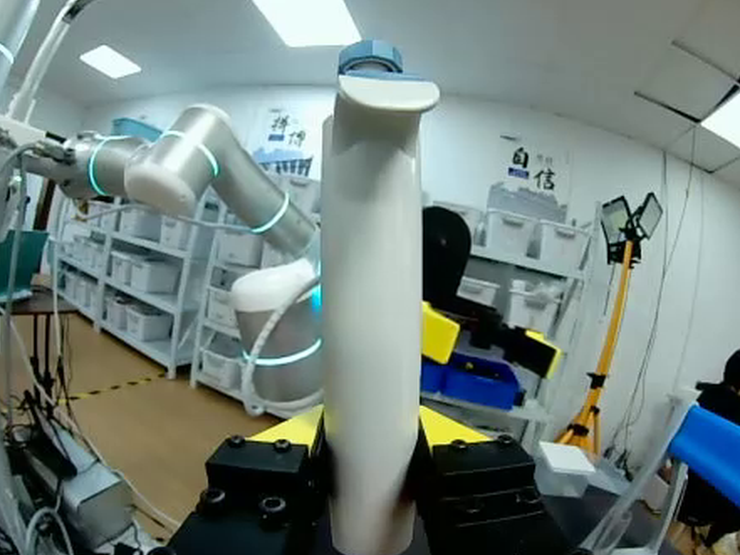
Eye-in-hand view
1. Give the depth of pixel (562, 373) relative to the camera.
About 174.7 cm.
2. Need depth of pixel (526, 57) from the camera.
I'd say 177.4 cm.
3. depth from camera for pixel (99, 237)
The depth is 302.2 cm.
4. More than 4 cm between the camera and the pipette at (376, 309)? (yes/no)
Yes.
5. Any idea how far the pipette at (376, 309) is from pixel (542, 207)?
That's roughly 256.1 cm.
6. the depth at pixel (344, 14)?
Estimated at 173.9 cm.
